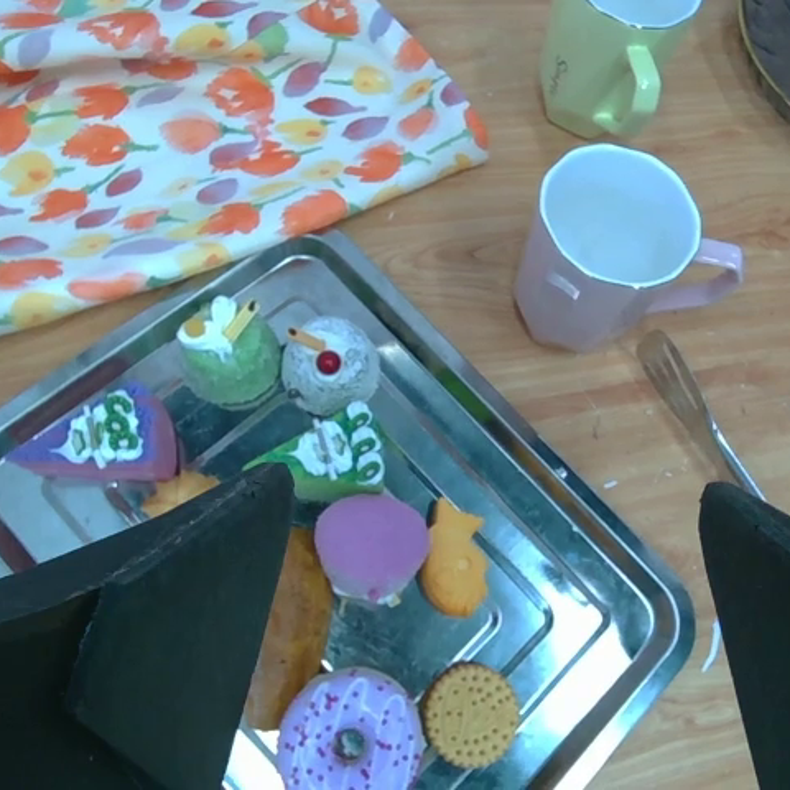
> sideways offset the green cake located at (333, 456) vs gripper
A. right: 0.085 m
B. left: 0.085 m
B
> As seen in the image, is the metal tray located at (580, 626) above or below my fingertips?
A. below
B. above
A
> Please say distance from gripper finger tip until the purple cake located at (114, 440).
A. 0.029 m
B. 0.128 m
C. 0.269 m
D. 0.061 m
C
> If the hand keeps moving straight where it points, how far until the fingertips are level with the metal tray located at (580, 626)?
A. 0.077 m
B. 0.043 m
A
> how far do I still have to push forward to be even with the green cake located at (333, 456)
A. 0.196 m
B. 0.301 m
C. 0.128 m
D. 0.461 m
C
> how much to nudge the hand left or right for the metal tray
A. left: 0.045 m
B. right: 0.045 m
B
